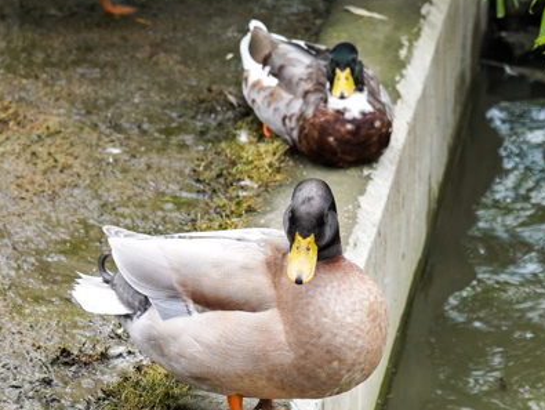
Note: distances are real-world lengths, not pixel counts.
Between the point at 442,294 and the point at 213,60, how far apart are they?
125 cm

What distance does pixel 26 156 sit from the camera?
14.0 feet

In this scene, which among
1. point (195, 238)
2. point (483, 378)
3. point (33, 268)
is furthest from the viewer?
point (483, 378)

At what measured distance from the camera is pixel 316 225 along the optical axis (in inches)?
109

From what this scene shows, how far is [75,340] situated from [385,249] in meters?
1.08

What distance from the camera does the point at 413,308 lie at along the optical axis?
4822 mm

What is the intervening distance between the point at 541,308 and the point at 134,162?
5.25ft

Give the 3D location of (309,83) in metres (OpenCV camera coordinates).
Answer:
(0.12, -0.39, 4.11)

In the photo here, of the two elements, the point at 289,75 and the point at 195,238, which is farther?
the point at 289,75

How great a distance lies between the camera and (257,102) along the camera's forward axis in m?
4.31

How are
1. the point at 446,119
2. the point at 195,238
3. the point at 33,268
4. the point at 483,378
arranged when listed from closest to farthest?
the point at 195,238, the point at 33,268, the point at 483,378, the point at 446,119

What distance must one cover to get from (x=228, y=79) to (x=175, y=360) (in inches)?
82.0

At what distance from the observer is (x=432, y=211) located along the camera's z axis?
17.2 ft

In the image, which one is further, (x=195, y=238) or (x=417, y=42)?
(x=417, y=42)

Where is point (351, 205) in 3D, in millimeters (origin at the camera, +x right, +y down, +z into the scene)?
(237, 0, 3897)

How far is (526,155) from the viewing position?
5862 mm

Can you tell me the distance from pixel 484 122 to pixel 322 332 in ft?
11.8

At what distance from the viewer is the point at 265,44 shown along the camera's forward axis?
4414 millimetres

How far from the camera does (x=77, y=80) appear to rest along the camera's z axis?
479 cm

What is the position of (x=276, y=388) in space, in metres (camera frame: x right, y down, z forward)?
(0.01, 0.40, 2.83)

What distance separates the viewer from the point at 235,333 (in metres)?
2.79

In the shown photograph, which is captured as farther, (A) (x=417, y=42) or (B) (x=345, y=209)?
(A) (x=417, y=42)

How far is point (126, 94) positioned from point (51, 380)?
5.45 feet
